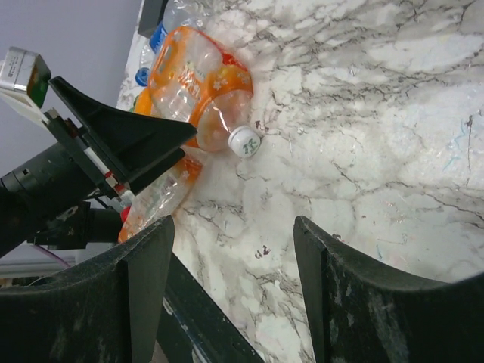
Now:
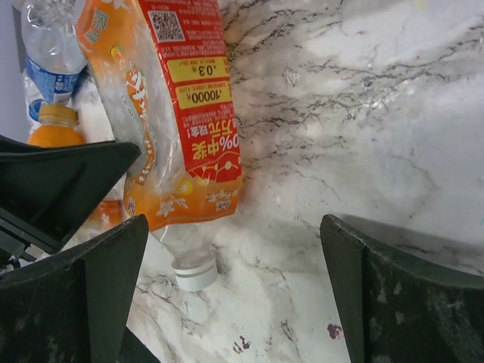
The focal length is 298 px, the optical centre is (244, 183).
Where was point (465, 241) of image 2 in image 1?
[432, 180]
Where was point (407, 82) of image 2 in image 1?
[423, 82]
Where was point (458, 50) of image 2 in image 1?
[456, 69]
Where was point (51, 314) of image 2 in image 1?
on the gripper
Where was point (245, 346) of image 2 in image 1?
[265, 253]
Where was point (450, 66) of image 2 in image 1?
[449, 77]
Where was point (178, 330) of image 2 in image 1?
[211, 243]
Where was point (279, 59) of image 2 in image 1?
[349, 57]
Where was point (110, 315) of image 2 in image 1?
on the gripper
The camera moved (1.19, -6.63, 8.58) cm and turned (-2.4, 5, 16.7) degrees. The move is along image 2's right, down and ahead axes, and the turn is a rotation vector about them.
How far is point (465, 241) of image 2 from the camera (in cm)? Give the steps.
Same point in image 1: (432, 180)
Lens distortion: small
Corrected for the turn = (432, 180) rotated by (2.4, -5, -16.7) degrees = (389, 120)
Shift in y = 120 - 241 = -121 px
Pixels from centre = 120 - 183 = -63 px
Depth = (focal length · move down - pixels from centre · move ahead) / shift = (298 · (-6.63) - (-63) · 8.58) / (-121) = (-1975.74 - (-540.54)) / (-121) = -1435.2 / (-121) = 11.9 cm
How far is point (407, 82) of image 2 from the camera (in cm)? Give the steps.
Same point in image 1: (423, 82)
Lens distortion: small
Corrected for the turn = (423, 82) rotated by (2.4, -5, -16.7) degrees = (356, 30)
Shift in y = 30 - 82 = -52 px
Pixels from centre = 30 - 183 = -153 px
Depth = (focal length · move down - pixels from centre · move ahead) / shift = (298 · (-6.63) - (-153) · 8.58) / (-52) = (-1975.74 - (-1312.74)) / (-52) = -663 / (-52) = 12.8 cm
